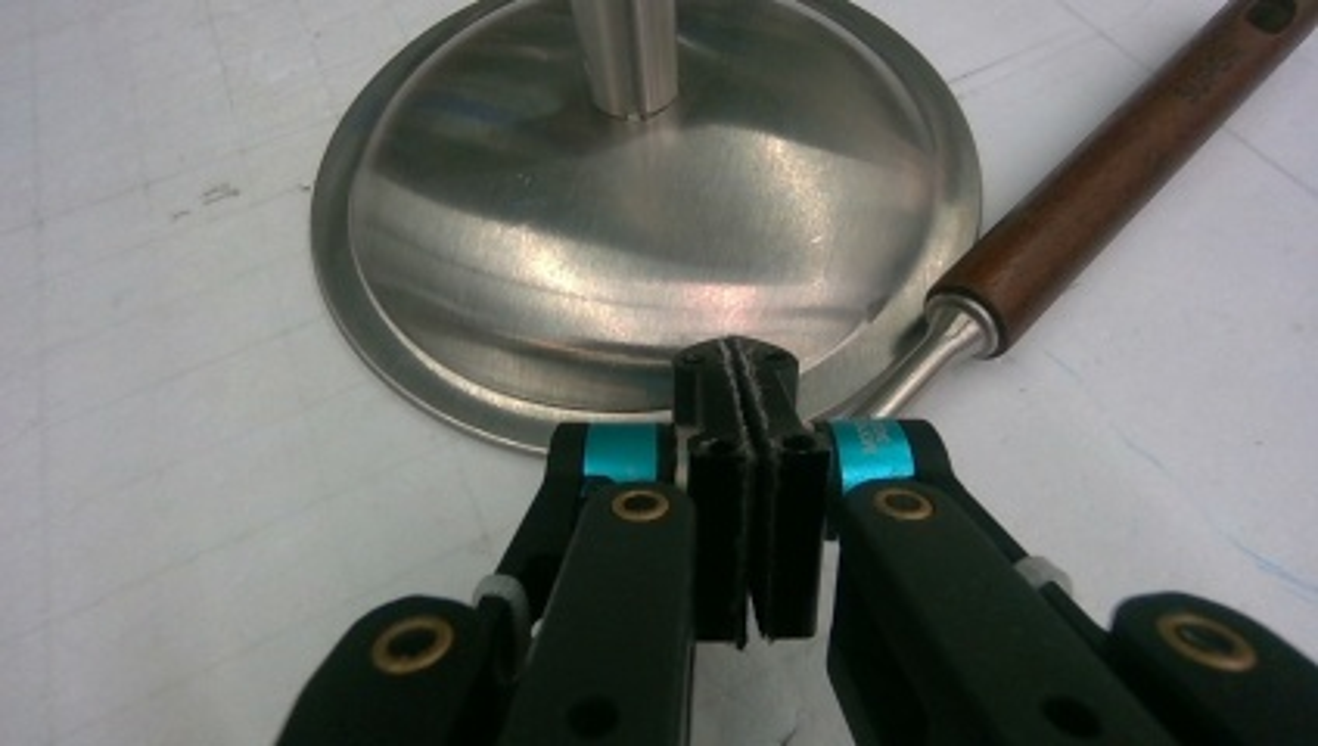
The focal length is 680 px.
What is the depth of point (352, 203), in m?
0.145
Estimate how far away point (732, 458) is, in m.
0.072
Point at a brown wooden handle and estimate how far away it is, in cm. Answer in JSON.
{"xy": [1036, 250], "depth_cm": 12.0}
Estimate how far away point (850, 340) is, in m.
0.127
